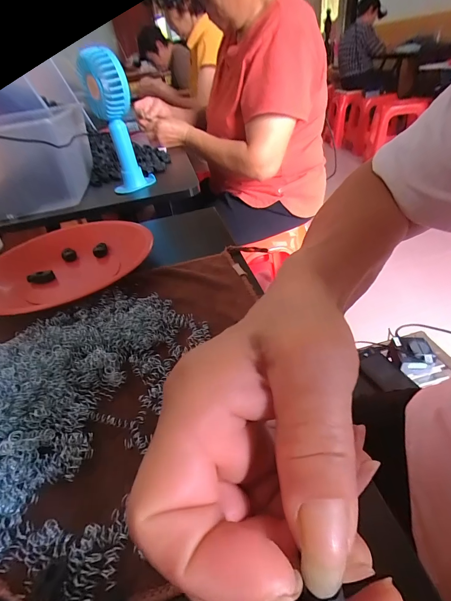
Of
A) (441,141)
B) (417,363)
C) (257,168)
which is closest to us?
(441,141)

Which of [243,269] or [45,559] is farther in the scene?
[243,269]

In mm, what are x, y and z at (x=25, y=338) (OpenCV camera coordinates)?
(-166, 31, 258)

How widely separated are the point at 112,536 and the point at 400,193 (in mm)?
310

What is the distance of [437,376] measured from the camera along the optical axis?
0.69 meters

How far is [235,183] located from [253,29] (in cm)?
35.0

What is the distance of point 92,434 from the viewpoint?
19.7 cm

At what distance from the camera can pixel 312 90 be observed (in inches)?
29.53

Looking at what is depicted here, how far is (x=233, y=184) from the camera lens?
37.25 inches

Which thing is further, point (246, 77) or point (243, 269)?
point (246, 77)

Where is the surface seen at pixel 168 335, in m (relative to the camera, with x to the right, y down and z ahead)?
(-0.047, 0.029, 0.258)

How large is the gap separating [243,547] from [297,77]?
0.89 meters

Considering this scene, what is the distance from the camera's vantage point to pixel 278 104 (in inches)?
29.75

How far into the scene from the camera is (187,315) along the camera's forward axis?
27.4 cm

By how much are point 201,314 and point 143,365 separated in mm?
71

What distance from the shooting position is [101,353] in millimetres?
240

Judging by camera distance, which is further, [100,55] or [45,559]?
[100,55]

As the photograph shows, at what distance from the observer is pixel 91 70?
1.671 ft

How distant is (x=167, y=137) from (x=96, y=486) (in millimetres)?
871

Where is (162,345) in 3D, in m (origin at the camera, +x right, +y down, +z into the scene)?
(-0.050, 0.036, 0.250)

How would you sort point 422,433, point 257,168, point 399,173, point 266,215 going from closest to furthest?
1. point 399,173
2. point 422,433
3. point 257,168
4. point 266,215

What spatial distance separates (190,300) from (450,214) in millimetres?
231

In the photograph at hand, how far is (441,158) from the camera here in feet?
0.75
